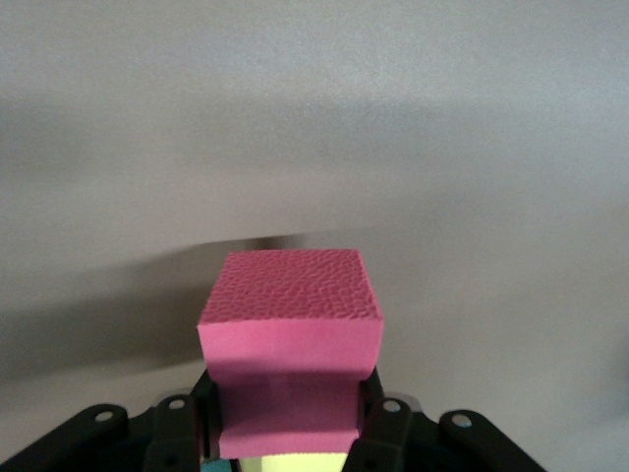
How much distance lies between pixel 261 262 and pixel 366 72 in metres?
0.111

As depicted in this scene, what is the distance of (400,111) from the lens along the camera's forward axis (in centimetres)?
20.7

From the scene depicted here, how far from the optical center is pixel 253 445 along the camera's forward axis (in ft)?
0.451

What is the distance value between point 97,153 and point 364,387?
0.143 metres

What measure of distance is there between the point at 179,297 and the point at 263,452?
90 mm

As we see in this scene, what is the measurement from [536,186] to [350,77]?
16.0 centimetres

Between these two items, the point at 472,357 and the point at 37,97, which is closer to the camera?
the point at 37,97

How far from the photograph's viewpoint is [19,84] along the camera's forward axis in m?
0.144

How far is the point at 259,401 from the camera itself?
130mm

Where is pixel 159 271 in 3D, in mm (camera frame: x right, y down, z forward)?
(-77, 16, 186)

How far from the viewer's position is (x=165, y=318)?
19.5 cm

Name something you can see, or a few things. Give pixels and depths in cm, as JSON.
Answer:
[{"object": "deep pink-red block", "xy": [291, 320], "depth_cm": 11.8}]

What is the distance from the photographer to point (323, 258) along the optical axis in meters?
0.160

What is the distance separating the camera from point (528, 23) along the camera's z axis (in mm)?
219

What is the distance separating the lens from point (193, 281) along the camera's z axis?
0.636ft

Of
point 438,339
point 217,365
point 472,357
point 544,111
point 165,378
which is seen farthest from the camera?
point 472,357

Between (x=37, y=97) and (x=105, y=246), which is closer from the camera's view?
(x=37, y=97)

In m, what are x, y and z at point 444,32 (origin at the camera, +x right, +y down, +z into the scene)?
(0.068, -0.111, 0.202)
